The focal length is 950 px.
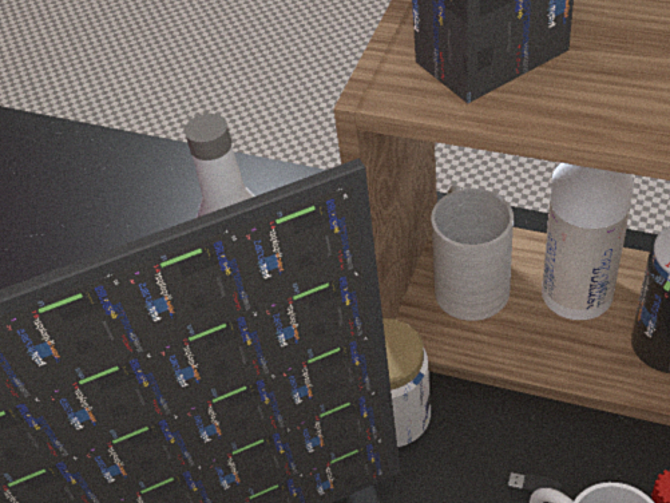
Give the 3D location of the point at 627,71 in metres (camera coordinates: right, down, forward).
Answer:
(0.205, -0.126, 0.668)

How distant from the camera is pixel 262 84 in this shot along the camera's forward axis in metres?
2.542

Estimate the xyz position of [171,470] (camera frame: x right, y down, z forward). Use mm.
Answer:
(-102, 137, 599)

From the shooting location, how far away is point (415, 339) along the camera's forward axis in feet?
2.539

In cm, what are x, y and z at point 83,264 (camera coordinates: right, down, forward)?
(-12.0, 0.6, 46.3)

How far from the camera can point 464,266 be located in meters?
0.835

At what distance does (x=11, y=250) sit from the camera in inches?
40.92

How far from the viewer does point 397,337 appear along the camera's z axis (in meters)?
0.777

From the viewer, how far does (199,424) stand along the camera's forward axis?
1.899 feet

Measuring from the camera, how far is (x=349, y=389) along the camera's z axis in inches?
24.33

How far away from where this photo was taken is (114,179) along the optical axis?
1098 mm

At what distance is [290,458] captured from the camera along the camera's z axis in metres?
0.645
